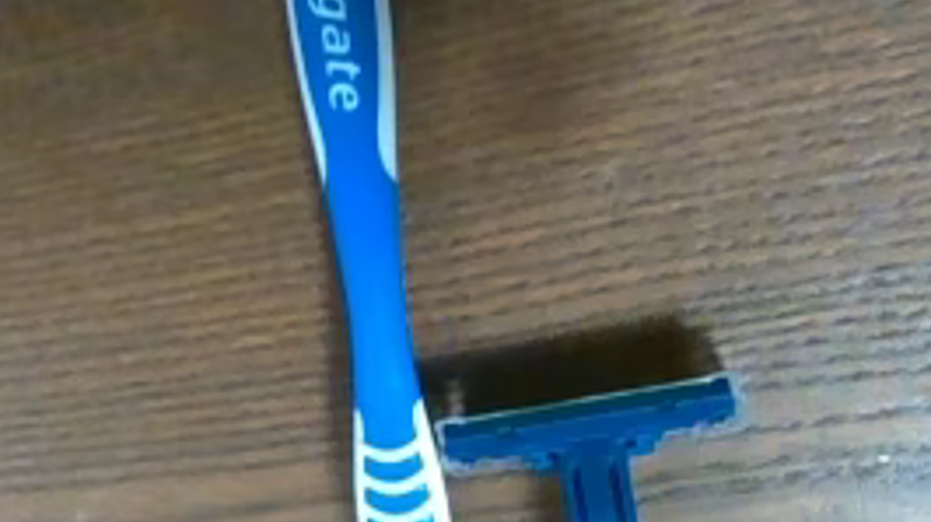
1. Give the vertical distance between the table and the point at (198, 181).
0 mm
